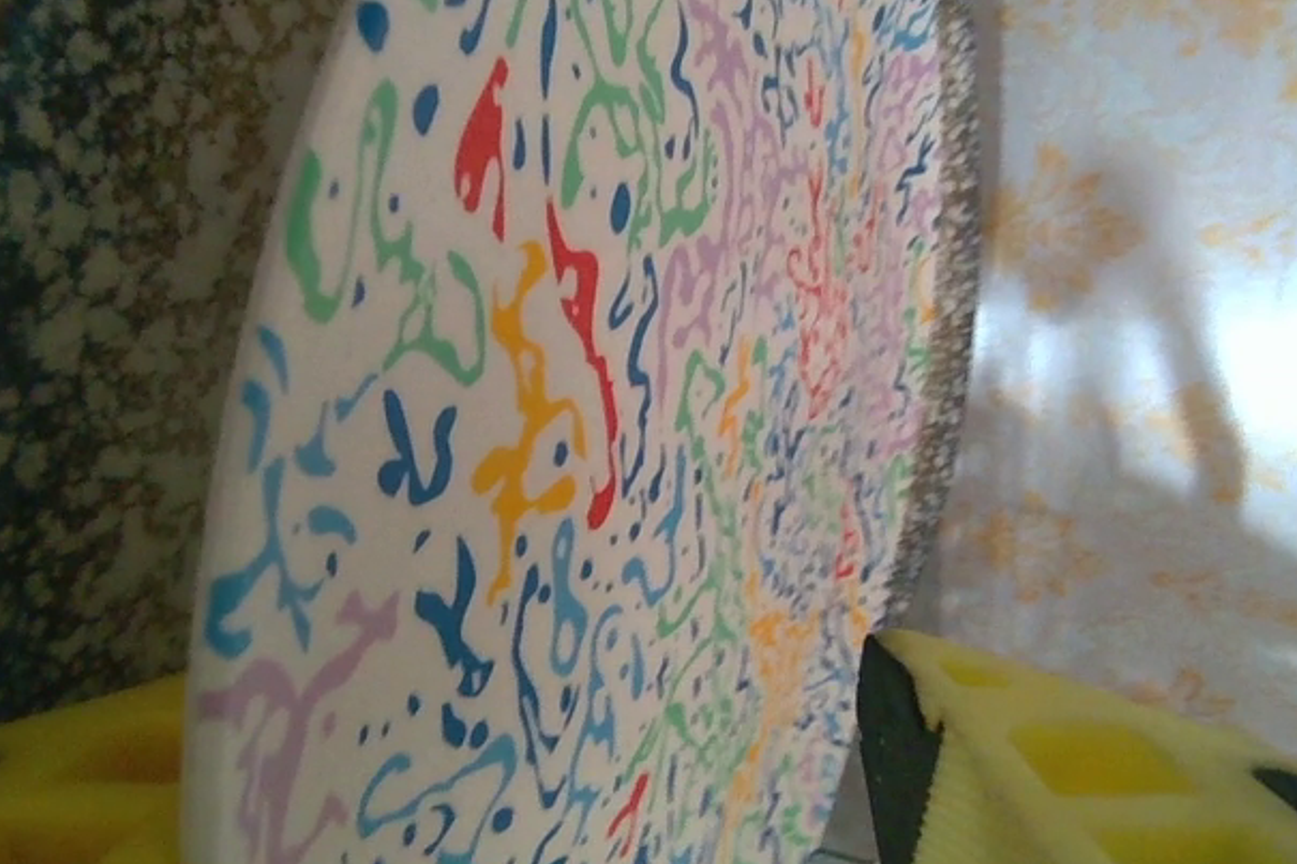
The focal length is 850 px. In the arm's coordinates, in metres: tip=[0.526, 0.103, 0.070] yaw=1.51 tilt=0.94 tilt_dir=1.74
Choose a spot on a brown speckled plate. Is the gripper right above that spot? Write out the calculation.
Brown speckled plate: at (56, 279)
Going straight down, the gripper lands at: (546, 647)
Gap right in the image ≈ -0.036 m
Gap up in the image ≈ 0.047 m
Image right, in the arm's axes = (cos(yaw), sin(yaw)) = (cos(1.51), sin(1.51)) = (0.061, 0.998)
Image up, in the arm's axes = (-sin(yaw), cos(yaw)) = (-0.998, 0.061)
Move = gap right * image right + gap up * image up = -0.036 * (0.061, 0.998) + 0.047 * (-0.998, 0.061) = (-0.049, -0.033) m
Target = tip + move = (0.526, 0.103) + (-0.049, -0.033) = (0.477, 0.070) m
Length of the move = sqrt((-0.049)^2 + (-0.033)^2) = 0.059 m
Lined up (within 0.02 m)? 0.059 >= 0.02, so no
